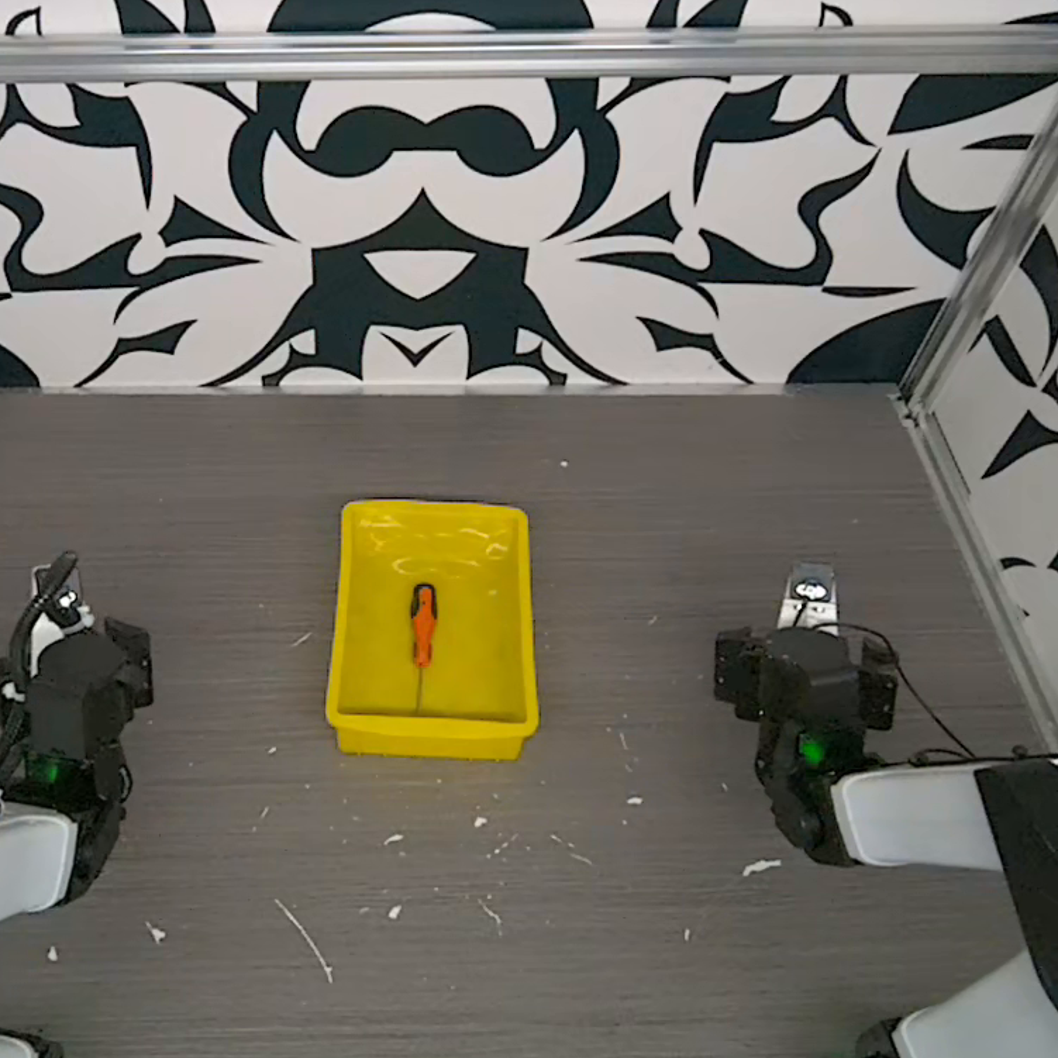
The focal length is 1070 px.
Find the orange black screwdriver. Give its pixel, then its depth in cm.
(424, 602), 102.7 cm
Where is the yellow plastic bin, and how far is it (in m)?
(474, 696), 0.990 m
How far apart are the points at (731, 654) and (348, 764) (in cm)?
34.4
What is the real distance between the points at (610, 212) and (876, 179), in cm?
26.4
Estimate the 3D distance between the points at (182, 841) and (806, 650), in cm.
52.7
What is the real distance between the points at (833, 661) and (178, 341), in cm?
78.9
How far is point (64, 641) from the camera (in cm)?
74.2
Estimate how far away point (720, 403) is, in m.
1.249
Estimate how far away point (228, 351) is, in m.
1.250
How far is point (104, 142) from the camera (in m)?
1.024
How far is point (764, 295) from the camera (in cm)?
118.4
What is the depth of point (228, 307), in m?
1.189
